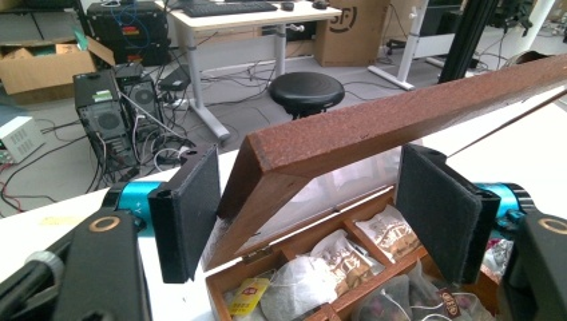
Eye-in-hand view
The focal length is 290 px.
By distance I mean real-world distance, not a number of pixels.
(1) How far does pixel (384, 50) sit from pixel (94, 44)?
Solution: I'd say 2.61 meters.
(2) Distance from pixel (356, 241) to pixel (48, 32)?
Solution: It comes to 3.14 meters.
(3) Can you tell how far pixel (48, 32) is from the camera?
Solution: 2.38 meters or so.
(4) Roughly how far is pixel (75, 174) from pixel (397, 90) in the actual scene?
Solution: Around 2.22 meters, point to point.
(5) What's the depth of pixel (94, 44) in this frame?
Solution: Roughly 2.06 meters from the viewpoint.
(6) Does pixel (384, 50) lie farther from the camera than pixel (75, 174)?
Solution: yes
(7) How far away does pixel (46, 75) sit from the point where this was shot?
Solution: The depth is 1.84 meters.
